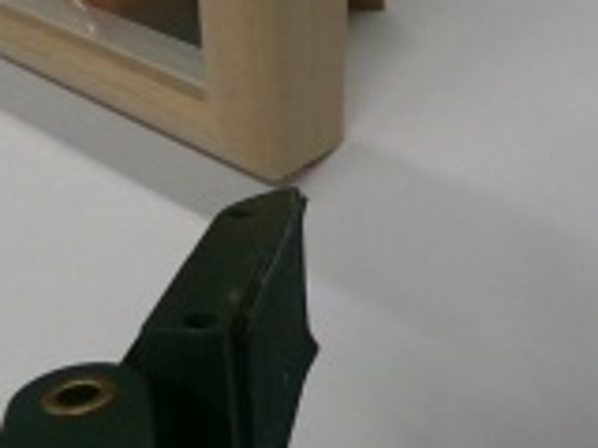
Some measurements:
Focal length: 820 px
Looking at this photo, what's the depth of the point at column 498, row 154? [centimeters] I'd say 18.3 cm.
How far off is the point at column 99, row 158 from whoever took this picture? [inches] Somewhere near 8.6 in.
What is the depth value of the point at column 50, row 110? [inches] It's about 9.2 in away.
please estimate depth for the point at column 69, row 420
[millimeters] Roughly 70 mm from the viewpoint.
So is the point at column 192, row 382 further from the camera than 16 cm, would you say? No.
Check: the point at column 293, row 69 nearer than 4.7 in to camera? No.
